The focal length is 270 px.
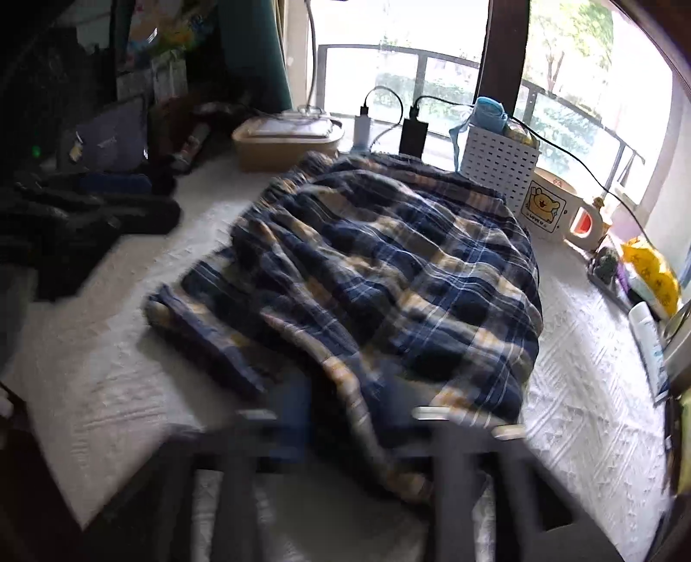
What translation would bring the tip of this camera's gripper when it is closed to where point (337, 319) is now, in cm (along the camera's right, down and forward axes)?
(-0.4, -2.5, 0.5)

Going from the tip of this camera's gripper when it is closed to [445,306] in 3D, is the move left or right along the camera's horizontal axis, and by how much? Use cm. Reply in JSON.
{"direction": "right", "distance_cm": 5.5}

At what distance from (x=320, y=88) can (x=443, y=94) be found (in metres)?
0.928

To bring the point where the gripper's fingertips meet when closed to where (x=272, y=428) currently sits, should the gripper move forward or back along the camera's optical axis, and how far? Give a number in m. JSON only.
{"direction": "back", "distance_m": 0.057}

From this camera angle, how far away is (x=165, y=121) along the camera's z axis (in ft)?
1.073

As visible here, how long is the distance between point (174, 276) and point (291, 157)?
0.232 metres

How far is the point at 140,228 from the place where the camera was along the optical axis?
0.092 m

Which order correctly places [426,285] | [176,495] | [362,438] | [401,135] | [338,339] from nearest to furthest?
[176,495] → [362,438] → [338,339] → [426,285] → [401,135]

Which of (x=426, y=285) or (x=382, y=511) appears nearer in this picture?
(x=382, y=511)

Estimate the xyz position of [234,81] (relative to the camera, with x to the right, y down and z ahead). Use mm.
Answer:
(-205, -409, 349)

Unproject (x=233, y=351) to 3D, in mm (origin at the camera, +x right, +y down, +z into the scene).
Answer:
(-61, 30, 138)

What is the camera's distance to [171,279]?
20.4cm

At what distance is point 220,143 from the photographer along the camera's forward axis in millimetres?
401

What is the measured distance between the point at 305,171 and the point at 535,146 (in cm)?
26.5

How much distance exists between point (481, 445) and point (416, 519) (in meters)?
0.081

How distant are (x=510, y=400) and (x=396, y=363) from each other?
61 millimetres

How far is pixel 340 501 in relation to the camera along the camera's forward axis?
0.107 meters

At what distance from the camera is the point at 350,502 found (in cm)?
10.6

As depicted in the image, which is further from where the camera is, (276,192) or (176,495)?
(276,192)

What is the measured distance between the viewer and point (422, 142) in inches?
13.12

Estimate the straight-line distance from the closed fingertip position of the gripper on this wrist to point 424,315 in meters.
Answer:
0.050

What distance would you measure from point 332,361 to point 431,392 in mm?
47

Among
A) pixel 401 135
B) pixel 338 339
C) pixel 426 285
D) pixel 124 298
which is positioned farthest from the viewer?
pixel 401 135

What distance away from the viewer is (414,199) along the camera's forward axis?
0.593 feet

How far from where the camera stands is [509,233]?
169mm

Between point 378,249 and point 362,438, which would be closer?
point 362,438

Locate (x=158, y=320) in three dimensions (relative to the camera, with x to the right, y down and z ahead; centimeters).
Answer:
(-13.2, 1.7, 15.7)
